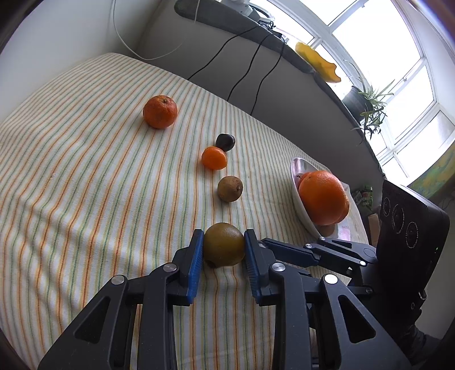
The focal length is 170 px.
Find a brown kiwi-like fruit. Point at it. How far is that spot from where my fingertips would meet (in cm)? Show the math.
Where the fingertips would meet: pixel (223, 233), depth ≈ 13.1 cm
Brown kiwi-like fruit: pixel (229, 190), depth ≈ 16.2 cm
Ahead = object depth - fingertip depth = 16.2 - 13.1 = 3.1 cm
Right of the fingertips ≈ 0.6 cm
Down from the fingertips ≈ -3.2 cm
Straight-line distance = √(ahead² + right² + down²) = √(3.1² + 0.6² + (-3.2)²) = 4.5 cm
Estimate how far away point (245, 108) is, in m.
0.497
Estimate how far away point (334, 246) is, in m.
0.144
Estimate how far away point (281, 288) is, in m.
0.065
